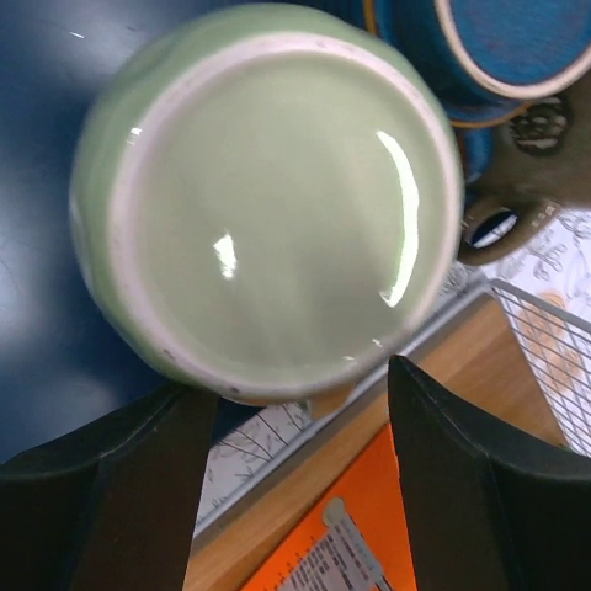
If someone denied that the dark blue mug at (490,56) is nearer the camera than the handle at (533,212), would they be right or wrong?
wrong
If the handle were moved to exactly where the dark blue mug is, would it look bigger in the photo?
yes
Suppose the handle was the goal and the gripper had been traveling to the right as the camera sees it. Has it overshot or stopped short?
stopped short
